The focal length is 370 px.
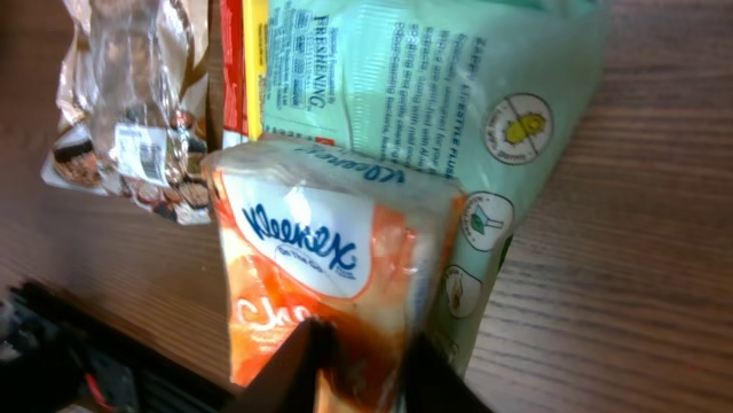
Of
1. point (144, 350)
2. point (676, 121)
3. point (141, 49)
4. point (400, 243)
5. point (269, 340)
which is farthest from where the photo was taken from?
point (144, 350)

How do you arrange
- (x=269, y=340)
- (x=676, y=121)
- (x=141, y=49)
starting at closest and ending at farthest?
(x=269, y=340)
(x=676, y=121)
(x=141, y=49)

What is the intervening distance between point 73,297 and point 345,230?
487 millimetres

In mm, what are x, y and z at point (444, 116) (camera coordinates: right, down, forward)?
(16, -17, 73)

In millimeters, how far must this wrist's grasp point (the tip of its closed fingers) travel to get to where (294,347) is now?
23

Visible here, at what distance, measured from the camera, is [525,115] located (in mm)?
68

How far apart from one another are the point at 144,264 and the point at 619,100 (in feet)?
1.210

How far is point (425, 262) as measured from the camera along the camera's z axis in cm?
7.1

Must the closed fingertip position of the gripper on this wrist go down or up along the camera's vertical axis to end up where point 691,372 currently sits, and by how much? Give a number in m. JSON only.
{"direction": "down", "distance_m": 0.040}

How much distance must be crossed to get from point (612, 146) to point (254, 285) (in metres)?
0.152

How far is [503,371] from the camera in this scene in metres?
0.206

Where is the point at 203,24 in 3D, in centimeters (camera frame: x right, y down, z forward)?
(-9.8, -11.1, 22.7)

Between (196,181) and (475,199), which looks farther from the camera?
(196,181)

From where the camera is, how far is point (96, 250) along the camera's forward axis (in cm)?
36.9

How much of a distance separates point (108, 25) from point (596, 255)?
0.305 metres

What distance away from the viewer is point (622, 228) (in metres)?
0.161

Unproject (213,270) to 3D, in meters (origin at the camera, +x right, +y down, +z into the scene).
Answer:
(-0.119, 0.052, 0.295)

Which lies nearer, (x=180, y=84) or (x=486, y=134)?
(x=486, y=134)

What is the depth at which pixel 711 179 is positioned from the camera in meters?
0.143

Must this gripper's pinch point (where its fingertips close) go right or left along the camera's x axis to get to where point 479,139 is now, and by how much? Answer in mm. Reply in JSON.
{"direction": "right", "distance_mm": 23}

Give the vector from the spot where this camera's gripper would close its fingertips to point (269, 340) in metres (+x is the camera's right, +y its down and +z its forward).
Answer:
(-0.024, 0.000, 0.001)

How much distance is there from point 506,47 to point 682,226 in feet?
0.463

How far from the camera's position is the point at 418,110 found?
0.247ft

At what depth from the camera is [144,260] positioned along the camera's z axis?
1.100ft

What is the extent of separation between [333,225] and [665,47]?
0.149 metres

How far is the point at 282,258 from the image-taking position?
84mm
